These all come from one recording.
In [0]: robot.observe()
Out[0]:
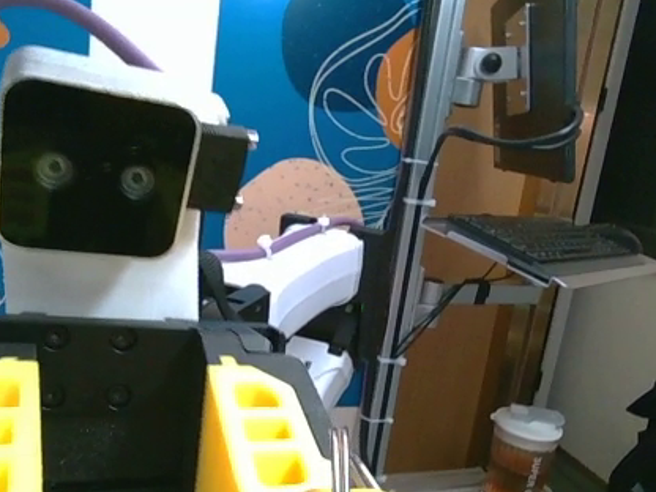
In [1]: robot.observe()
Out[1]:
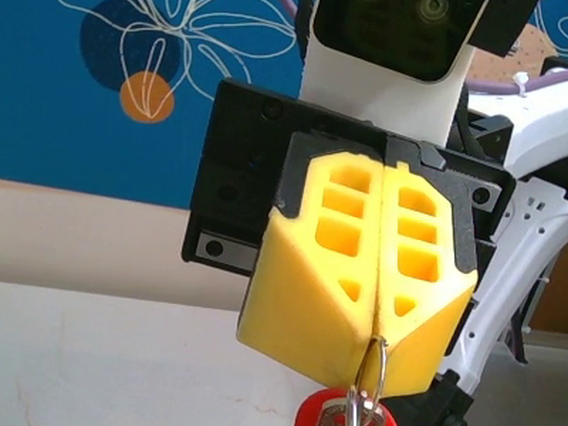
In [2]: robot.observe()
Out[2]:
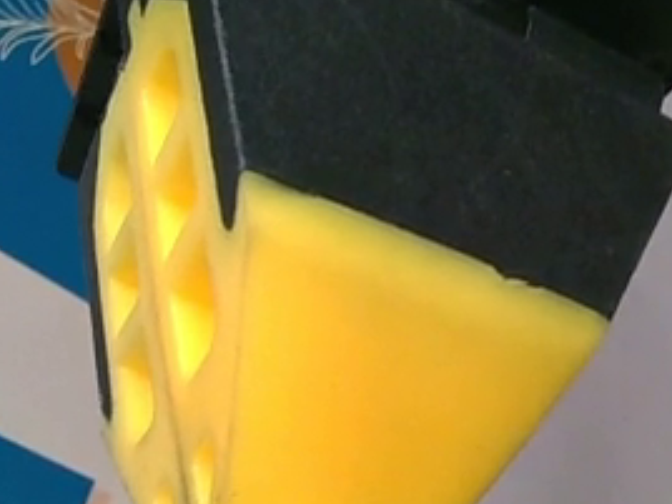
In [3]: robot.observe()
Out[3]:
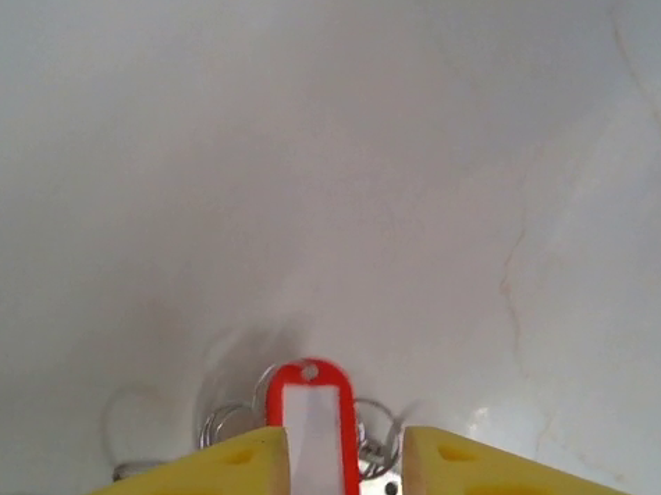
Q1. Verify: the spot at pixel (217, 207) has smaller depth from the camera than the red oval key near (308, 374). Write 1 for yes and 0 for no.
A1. 0

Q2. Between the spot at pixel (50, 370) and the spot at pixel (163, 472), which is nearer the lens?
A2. The spot at pixel (163, 472)

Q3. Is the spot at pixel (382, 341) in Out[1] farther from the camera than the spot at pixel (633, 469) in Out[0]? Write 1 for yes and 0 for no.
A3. 0

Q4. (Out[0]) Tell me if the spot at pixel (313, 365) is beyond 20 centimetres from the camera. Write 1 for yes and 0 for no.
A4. 1

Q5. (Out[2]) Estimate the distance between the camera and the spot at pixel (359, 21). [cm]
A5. 9.3 centimetres

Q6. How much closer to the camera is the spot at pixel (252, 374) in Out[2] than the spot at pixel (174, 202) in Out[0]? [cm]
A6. 7.6 centimetres

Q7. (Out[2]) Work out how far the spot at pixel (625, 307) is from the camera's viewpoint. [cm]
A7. 61.5 centimetres

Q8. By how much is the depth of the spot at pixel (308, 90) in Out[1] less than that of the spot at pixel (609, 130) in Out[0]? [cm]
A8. 238.8 centimetres

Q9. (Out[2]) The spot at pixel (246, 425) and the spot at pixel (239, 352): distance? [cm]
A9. 0.6 centimetres

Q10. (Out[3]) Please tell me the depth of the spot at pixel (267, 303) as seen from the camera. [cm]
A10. 15.4 centimetres

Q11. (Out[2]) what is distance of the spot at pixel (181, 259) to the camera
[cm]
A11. 9.3 centimetres

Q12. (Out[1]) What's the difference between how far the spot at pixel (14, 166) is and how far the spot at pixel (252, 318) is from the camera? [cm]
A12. 59.4 centimetres

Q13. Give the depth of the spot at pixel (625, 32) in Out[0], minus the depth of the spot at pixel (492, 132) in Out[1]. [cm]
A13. 219.7 centimetres

